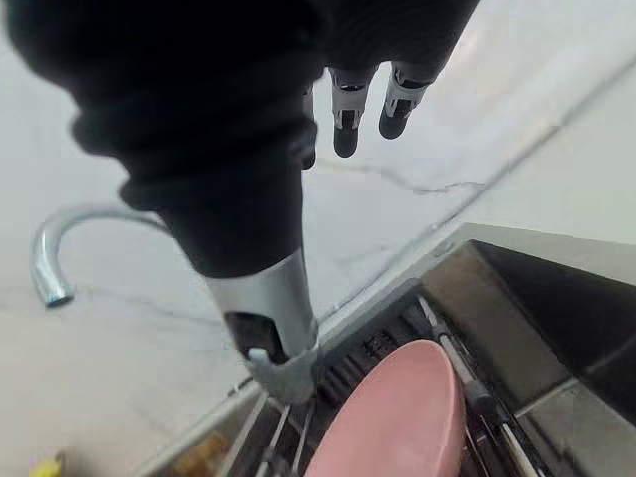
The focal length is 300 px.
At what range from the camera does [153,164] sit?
74 mm

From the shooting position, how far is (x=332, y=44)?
95 mm

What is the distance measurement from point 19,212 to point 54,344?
0.881 feet

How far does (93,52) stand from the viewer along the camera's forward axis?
0.061 m

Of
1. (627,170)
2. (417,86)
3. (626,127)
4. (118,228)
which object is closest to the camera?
(417,86)

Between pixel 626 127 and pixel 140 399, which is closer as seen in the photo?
pixel 626 127

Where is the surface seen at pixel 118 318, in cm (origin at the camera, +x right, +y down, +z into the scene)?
(-36.1, 14.5, 52.9)

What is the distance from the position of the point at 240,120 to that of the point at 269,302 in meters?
0.057

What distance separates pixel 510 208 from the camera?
45.5cm

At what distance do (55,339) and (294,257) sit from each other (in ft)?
2.192

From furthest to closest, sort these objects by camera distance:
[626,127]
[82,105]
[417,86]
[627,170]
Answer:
1. [626,127]
2. [627,170]
3. [417,86]
4. [82,105]

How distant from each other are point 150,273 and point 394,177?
0.446 m

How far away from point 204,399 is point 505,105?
67.7cm

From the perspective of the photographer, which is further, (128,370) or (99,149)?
(128,370)

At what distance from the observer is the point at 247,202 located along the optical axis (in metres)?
0.084

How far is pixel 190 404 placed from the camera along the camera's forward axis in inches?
20.27

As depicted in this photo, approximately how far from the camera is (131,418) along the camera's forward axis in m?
0.528

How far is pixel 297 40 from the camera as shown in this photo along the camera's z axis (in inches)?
2.88

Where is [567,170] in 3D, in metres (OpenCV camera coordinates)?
(0.344, -0.094, 0.431)

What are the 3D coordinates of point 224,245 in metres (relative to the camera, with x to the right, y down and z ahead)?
(-0.029, 0.002, 0.091)

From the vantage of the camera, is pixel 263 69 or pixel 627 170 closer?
pixel 263 69

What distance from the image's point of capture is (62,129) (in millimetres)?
406

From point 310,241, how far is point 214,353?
10.08 inches
